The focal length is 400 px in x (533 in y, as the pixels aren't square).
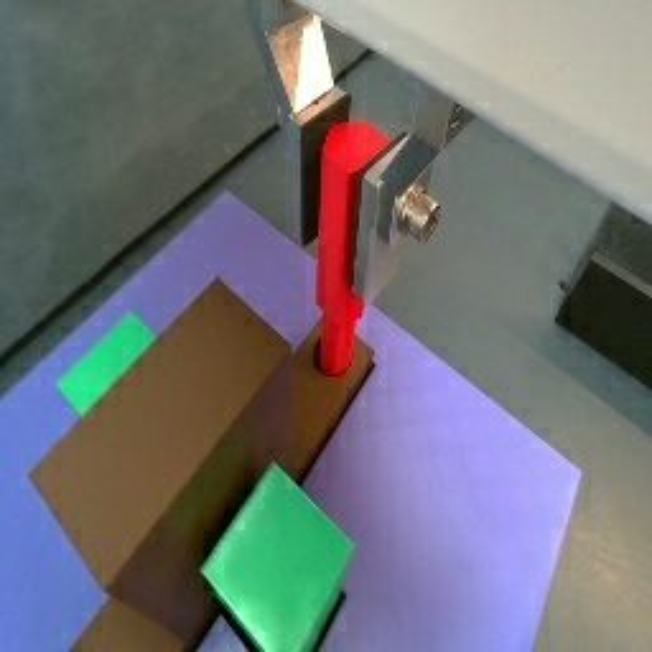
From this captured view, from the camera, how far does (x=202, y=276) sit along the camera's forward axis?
225mm

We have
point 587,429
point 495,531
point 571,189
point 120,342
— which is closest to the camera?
point 120,342

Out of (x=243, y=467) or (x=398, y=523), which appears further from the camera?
(x=398, y=523)

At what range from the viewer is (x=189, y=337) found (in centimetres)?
11.0

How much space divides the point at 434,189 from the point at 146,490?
321 millimetres

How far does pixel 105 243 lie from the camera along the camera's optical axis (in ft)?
0.957

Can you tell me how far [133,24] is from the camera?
0.987 feet

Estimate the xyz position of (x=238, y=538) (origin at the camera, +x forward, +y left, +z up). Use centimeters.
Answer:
(10.8, 2.2, -4.3)

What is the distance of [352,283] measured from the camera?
0.151m

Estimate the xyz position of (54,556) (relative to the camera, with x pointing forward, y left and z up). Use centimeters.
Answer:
(15.6, 10.4, -6.8)

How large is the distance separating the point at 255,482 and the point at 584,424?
0.224m

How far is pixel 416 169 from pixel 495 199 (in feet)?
0.933

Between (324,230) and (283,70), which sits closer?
(283,70)

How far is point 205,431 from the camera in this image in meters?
0.098

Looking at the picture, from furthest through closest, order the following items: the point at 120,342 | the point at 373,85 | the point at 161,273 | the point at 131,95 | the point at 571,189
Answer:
the point at 373,85
the point at 571,189
the point at 131,95
the point at 161,273
the point at 120,342

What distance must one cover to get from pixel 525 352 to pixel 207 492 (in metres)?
0.244

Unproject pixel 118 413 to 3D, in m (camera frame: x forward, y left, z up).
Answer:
(0.099, 0.050, -0.016)

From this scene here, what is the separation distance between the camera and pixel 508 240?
1.068ft

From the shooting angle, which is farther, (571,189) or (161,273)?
(571,189)

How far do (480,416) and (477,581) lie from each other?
0.187 ft

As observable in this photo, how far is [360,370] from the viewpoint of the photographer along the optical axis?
0.189 m

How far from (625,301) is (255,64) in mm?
323

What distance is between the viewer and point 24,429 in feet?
0.591
